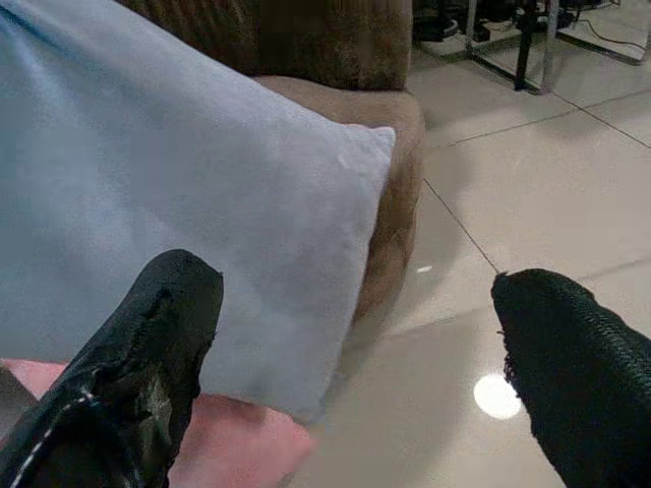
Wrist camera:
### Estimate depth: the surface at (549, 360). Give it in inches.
3.1in

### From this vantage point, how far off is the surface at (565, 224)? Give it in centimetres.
89.7cm

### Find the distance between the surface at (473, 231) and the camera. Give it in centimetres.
92.7cm

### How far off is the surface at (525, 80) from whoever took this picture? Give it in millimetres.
1361mm

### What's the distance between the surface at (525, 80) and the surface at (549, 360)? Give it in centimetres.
152.8cm

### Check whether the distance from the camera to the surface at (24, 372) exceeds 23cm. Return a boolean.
true

